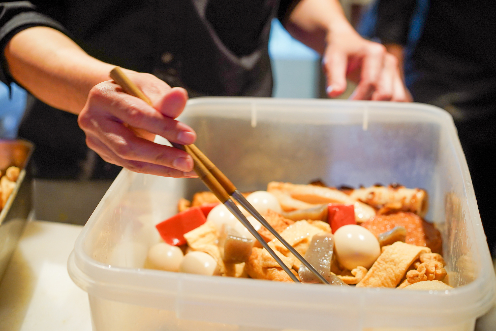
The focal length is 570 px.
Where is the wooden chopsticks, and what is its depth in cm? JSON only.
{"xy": [221, 187], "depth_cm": 48.7}
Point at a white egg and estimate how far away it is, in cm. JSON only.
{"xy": [355, 246], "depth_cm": 52.9}
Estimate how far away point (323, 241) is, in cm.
53.0
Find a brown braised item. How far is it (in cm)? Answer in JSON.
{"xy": [315, 198], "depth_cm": 64.2}
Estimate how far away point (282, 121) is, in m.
0.69
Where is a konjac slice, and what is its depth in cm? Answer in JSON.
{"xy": [320, 260], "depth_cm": 51.2}
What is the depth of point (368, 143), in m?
0.69
